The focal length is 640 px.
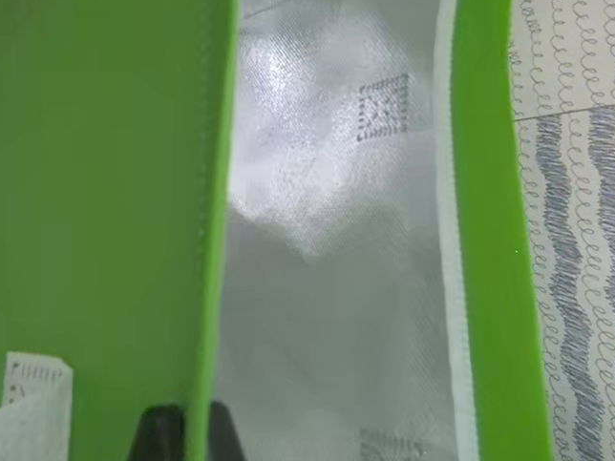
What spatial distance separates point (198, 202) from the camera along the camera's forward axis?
85 mm

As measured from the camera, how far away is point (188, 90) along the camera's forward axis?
0.087 metres

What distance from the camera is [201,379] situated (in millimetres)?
85

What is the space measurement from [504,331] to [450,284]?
0.019 meters

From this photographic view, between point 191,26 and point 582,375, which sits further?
point 582,375

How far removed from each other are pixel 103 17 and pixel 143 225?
37 mm

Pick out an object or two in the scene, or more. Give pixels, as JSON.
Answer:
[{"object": "delivery bag", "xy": [31, 136]}]

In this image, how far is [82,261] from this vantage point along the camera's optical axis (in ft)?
0.340

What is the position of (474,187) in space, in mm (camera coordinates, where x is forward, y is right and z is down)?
(222, 51, -15)

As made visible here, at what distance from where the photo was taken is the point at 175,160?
0.291ft

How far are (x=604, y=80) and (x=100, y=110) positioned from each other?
29.02 inches

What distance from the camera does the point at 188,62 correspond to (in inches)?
3.44

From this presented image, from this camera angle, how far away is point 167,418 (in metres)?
0.093

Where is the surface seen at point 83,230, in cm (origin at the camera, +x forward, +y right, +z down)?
(10.4, -3.7, 0.0)

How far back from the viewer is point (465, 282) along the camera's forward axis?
224 millimetres

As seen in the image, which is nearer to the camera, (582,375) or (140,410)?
(140,410)

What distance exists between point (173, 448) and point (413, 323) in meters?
0.146
